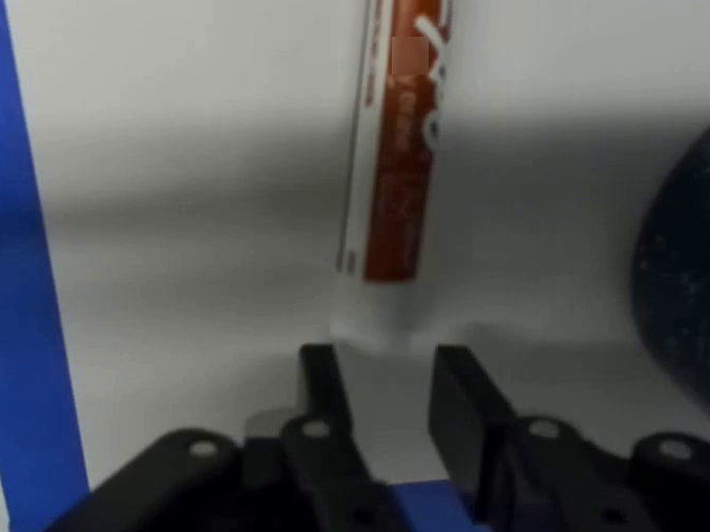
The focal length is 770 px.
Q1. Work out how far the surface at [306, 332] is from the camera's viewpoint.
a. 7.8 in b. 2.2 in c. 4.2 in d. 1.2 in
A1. a.

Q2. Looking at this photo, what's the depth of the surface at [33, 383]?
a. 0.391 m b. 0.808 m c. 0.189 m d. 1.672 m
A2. c.

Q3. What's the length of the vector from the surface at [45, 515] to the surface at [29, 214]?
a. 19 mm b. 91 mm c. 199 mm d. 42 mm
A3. b.

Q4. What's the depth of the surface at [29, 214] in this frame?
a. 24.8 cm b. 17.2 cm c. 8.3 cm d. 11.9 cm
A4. b.

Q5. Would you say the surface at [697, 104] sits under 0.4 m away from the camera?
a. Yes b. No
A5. a.

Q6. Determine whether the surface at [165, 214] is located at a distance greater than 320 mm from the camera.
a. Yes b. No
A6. b.

